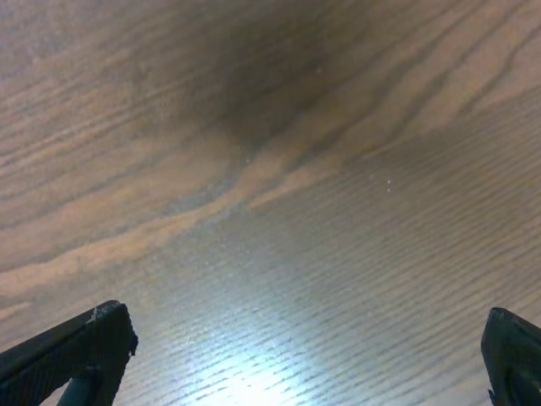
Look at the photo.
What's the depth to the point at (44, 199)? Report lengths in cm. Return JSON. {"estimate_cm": 22.9}
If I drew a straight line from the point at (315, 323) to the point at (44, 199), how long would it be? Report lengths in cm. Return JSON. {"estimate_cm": 17.8}
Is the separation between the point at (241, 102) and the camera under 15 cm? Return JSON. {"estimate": false}
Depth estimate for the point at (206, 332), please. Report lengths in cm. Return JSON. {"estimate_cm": 22.3}
